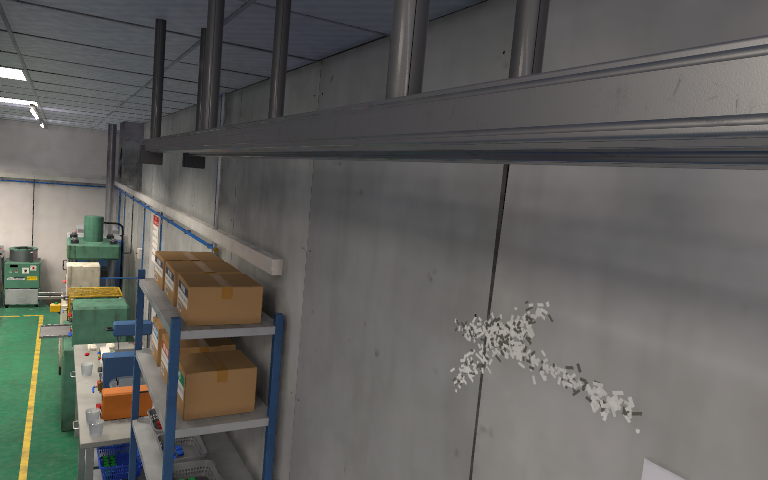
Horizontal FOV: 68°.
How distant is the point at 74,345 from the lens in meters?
4.779

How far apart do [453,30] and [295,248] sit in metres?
1.201

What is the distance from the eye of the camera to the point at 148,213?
6.208 m

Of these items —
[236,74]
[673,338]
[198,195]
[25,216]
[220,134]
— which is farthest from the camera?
[25,216]

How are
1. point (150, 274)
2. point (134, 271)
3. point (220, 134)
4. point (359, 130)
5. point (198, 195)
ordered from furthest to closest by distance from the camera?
point (134, 271) → point (150, 274) → point (198, 195) → point (220, 134) → point (359, 130)

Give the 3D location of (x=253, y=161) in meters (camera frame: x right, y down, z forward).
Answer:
(-0.664, -0.400, 2.894)

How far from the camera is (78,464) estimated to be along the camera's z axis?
4031 millimetres

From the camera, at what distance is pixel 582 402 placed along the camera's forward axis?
1056 millimetres

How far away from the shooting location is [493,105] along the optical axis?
14.41 inches

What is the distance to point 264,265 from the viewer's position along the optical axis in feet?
8.309

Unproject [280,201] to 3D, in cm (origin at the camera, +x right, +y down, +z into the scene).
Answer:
(-45.9, -17.1, 252.4)

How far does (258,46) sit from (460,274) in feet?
3.964

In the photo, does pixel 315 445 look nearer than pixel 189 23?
No

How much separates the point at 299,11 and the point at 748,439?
54.74 inches

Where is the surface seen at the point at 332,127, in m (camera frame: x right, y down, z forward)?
(-0.053, -0.115, 0.582)

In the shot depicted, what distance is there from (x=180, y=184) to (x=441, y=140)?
14.922 ft

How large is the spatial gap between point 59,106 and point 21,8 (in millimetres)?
4152

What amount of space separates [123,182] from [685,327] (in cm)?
685.4

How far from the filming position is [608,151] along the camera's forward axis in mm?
454

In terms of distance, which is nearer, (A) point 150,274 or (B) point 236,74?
(B) point 236,74

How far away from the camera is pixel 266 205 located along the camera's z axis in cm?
269.3

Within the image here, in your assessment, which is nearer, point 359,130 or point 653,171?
point 359,130

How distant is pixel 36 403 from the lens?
5.435m
